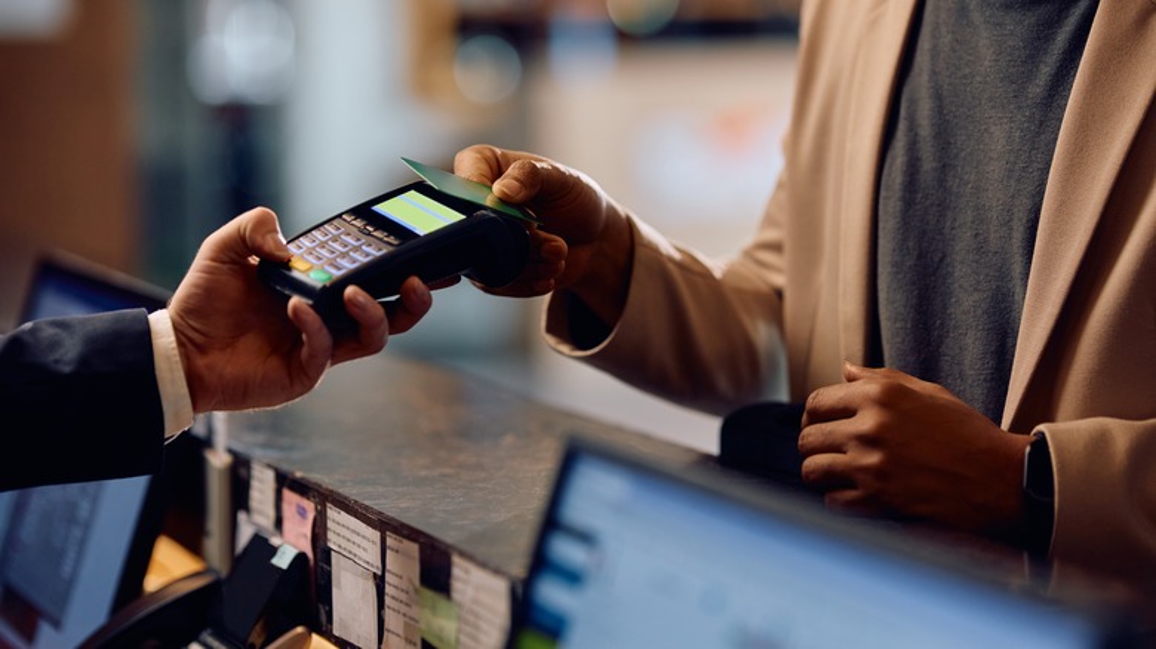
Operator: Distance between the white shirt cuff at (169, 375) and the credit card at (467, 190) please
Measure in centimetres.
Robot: 19.9 centimetres
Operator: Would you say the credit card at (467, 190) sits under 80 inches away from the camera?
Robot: yep
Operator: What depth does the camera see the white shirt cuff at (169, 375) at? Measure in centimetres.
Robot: 104.7 centimetres
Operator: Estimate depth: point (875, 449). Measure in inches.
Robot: 41.2 inches
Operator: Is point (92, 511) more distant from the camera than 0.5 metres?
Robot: yep
